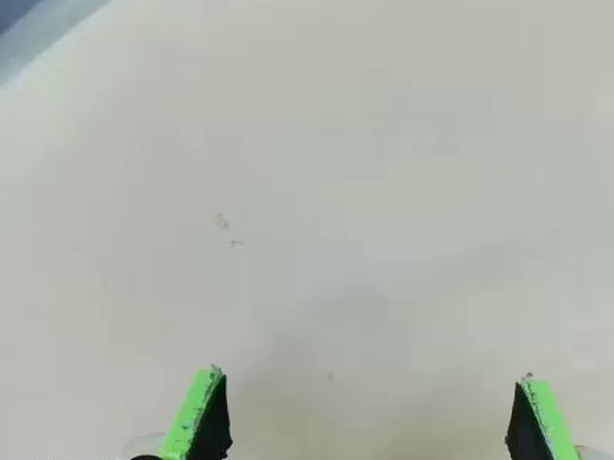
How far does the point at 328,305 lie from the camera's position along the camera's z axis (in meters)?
0.24

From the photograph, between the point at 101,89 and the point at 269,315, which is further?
the point at 101,89

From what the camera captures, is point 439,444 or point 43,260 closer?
point 439,444

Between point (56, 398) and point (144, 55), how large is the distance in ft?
0.67

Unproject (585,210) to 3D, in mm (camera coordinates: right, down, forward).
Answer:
(130, -10, 220)

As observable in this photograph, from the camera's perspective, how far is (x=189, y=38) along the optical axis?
0.925 ft

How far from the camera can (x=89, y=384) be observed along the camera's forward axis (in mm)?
263

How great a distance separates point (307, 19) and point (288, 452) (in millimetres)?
222

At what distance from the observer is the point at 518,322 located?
220 mm

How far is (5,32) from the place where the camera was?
52.74 inches

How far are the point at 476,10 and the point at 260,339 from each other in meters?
0.20

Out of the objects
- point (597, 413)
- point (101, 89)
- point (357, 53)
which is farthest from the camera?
point (101, 89)

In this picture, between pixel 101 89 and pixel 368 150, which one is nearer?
pixel 368 150

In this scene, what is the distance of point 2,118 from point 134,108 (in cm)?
11.3

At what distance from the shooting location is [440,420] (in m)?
0.22

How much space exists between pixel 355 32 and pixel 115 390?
228mm

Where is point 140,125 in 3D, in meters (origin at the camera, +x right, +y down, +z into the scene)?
(-0.094, -0.059, 0.280)

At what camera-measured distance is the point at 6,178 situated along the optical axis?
299 millimetres

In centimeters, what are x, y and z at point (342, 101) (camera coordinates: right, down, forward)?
(1.7, -6.4, 25.5)

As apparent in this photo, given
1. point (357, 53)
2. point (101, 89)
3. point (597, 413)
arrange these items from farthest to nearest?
point (101, 89) → point (357, 53) → point (597, 413)

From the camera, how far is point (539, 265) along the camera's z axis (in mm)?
222

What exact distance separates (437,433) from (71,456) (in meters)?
0.20

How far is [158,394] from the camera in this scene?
0.829 feet
